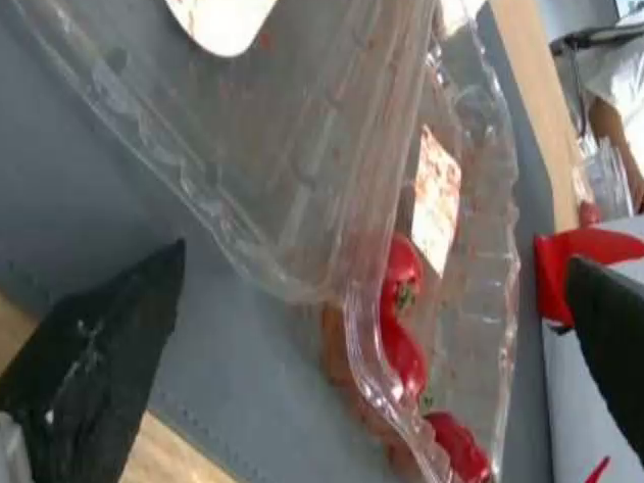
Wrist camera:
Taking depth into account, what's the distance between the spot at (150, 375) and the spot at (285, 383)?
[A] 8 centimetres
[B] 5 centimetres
[B] 5 centimetres
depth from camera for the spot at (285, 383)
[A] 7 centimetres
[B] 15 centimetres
[B] 15 centimetres
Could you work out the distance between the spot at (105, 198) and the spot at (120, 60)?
3 centimetres
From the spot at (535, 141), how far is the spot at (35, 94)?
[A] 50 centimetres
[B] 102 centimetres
[A] 50 centimetres
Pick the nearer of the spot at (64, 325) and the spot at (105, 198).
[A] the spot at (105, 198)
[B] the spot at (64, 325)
[B] the spot at (64, 325)
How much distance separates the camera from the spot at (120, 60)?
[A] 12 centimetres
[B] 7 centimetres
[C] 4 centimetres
[A] 12 centimetres
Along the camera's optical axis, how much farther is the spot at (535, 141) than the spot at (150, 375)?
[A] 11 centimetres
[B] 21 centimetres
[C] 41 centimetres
[C] 41 centimetres
